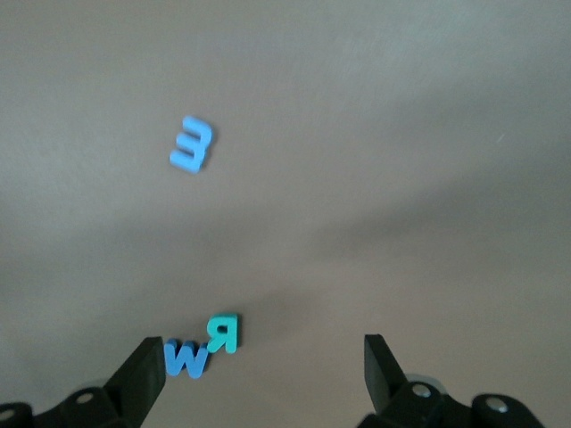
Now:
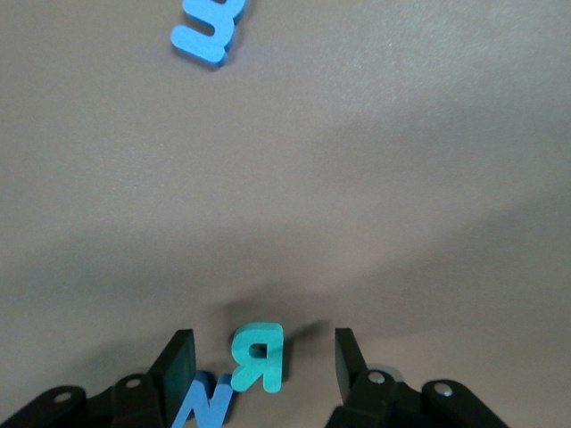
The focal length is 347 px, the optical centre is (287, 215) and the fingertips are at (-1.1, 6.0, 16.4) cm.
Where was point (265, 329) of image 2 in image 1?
[226, 316]
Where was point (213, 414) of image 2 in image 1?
[197, 366]
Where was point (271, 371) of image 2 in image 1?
[230, 340]
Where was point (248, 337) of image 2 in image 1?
[216, 322]
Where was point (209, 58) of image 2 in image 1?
[191, 168]
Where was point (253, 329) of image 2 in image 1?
[219, 317]
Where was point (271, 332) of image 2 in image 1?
[230, 318]
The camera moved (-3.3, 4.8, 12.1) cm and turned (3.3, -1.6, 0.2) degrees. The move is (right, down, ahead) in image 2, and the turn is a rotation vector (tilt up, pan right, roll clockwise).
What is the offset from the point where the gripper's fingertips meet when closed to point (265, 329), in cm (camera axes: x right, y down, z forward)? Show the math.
Match in image 1: (226, 316)
Lens distortion: small
Corrected for the turn = (226, 316) rotated by (-3.3, 1.6, -0.2) degrees = (235, 338)
Parallax in x = 235 − 265 = -30 px
Pixels from centre = 235 − 287 = -52 px
Depth = (focal length × move right − pixels from centre × move ahead) ÷ parallax = (347 × (-3.3) − (-52) × 12.1) ÷ (-30) = (-1145.1 − (-629.2)) ÷ (-30) = -515.9 ÷ (-30) = 17.2 cm
Right of the camera = (x − centre x) × depth ÷ focal length = (265 − 287) × 17.2 ÷ 347 = -1.1 cm
Down from the camera = (y − centre y) × depth ÷ focal length = (329 − 215) × 17.2 ÷ 347 = 5.7 cm
From the fingertips = (right, down, depth) − fingertips = (-1.1, 5.7, 17.2) − (-1.1, 6.0, 16.4) = (0.0, -0.3, 0.8) cm
Between the fingers? maybe
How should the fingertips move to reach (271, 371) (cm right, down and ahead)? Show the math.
Match in image 1: (230, 340)
Lens distortion: small
Corrected for the turn = (230, 340) rotated by (-3.3, 1.6, -0.2) degrees = (239, 363)
Parallax in x = 239 − 271 = -32 px
Pixels from centre = 239 − 287 = -48 px
Depth = (focal length × move right − pixels from centre × move ahead) ÷ parallax = (347 × (-3.3) − (-48) × 12.1) ÷ (-32) = (-1145.1 − (-580.8)) ÷ (-32) = -564.3 ÷ (-32) = 17.6 cm
Right of the camera = (x − centre x) × depth ÷ focal length = (271 − 287) × 17.6 ÷ 347 = -0.8 cm
Down from the camera = (y − centre y) × depth ÷ focal length = (371 − 215) × 17.6 ÷ 347 = 7.9 cm
From the fingertips = (right, down, depth) − fingertips = (-0.8, 7.9, 17.6) − (-1.1, 6.0, 16.4) = (0.3, 1.9, 1.2) cm
Between the fingers? no
